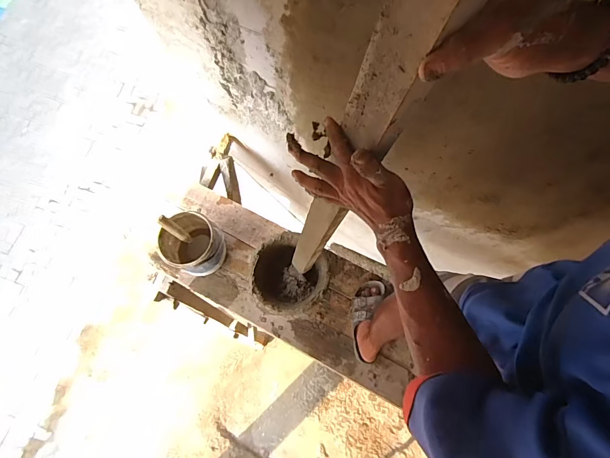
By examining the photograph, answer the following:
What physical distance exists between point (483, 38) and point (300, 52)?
67.0 cm

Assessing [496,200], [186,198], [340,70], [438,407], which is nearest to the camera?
[438,407]

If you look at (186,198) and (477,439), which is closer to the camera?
(477,439)

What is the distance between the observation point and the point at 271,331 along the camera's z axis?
1.213 m

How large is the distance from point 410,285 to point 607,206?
0.723 m

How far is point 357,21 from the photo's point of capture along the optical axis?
2.240 ft

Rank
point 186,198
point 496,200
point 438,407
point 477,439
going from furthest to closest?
1. point 186,198
2. point 496,200
3. point 438,407
4. point 477,439

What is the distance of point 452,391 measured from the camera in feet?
1.034

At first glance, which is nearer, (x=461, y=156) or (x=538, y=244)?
(x=461, y=156)

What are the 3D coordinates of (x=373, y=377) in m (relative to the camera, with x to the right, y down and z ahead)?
(0.224, 0.481, 1.159)

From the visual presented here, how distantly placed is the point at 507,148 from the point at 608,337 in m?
0.706

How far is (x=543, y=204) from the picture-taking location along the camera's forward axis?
3.126 feet

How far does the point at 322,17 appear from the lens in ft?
2.344

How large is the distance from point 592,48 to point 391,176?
19.0 centimetres

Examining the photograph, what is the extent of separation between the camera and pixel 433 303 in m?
0.380

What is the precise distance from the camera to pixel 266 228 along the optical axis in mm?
1310

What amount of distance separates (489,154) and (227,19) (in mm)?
722

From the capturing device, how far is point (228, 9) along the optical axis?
84.5 cm

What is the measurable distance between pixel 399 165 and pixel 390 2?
2.865 feet

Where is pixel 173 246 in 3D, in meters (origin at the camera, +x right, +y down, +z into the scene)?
(-0.448, 0.060, 1.217)

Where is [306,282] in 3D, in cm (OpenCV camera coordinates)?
(0.4, 17.5, 117.2)

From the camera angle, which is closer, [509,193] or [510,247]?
[509,193]

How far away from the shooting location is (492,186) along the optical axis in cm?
100.4
